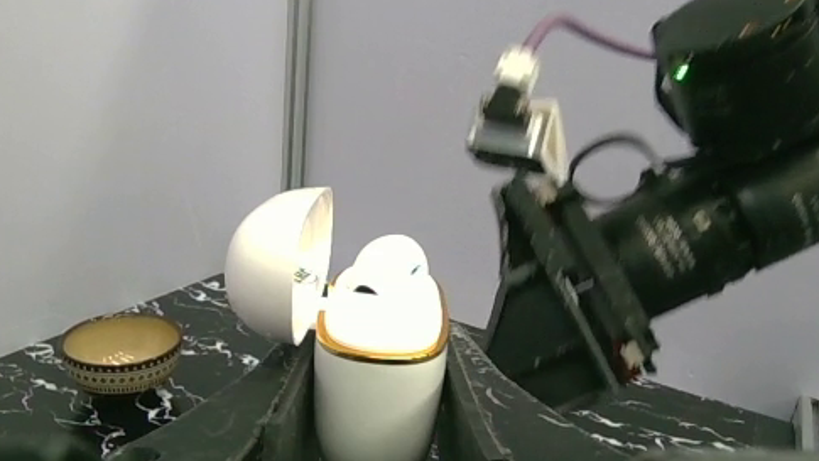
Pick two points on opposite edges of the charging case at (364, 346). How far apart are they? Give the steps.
Actual size ≈ 5.4 cm
Endpoints: (276, 197), (427, 451)
Size in pixels = √((427 - 276)² + (451 - 197)²) = 295 px
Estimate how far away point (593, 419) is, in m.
0.674
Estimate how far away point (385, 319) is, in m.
0.108
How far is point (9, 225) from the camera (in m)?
0.668
